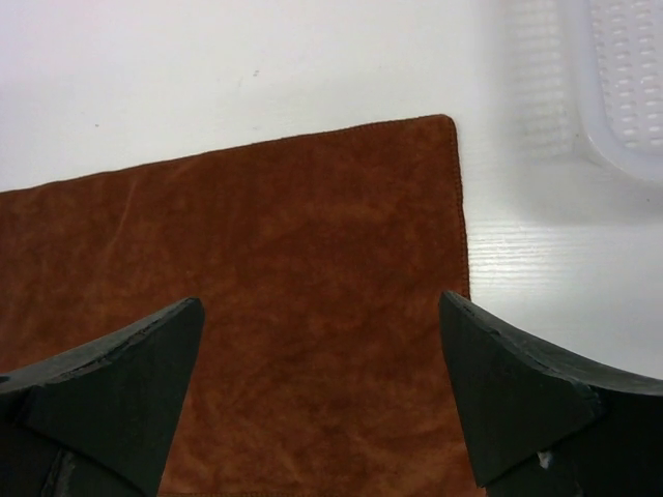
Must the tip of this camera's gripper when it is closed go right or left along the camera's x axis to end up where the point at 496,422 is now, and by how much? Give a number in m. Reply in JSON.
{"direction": "right", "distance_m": 0.044}

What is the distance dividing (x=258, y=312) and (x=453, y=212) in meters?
0.175

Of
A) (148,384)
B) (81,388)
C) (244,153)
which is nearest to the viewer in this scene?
(81,388)

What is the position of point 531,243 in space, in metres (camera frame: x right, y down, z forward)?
(0.145, -0.006, 0.298)

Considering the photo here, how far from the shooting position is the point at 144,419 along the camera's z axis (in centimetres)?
10.3

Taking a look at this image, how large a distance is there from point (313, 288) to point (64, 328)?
244 mm

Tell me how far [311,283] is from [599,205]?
0.221 m

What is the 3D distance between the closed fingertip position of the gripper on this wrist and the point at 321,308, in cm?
18.1

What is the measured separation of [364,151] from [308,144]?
0.048 metres

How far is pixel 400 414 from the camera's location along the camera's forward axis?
12.13 inches

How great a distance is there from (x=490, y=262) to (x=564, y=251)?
5.2 cm

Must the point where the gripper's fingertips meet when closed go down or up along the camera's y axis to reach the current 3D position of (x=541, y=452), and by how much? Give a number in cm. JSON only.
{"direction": "down", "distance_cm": 1.9}

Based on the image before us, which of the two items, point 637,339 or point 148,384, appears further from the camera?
point 637,339

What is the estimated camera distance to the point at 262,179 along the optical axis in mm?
349

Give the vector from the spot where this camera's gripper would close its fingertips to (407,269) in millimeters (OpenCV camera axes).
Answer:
(62, -5, 167)

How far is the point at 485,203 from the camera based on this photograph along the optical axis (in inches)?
12.13

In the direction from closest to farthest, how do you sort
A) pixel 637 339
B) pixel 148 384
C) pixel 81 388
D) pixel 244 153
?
pixel 81 388 < pixel 148 384 < pixel 637 339 < pixel 244 153

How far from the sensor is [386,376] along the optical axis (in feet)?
1.026

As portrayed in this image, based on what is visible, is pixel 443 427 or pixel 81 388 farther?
pixel 443 427

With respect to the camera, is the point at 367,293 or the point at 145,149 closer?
the point at 367,293

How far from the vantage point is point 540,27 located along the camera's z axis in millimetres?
311

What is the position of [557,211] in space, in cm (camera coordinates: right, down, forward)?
(16.4, -2.9, 29.7)

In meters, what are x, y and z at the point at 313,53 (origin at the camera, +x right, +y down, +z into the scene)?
(-0.017, -0.170, 0.349)

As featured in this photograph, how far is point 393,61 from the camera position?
0.333 meters

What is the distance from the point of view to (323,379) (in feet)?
1.060

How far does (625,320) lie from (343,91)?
0.272 meters

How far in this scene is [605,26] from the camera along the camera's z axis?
0.976ft
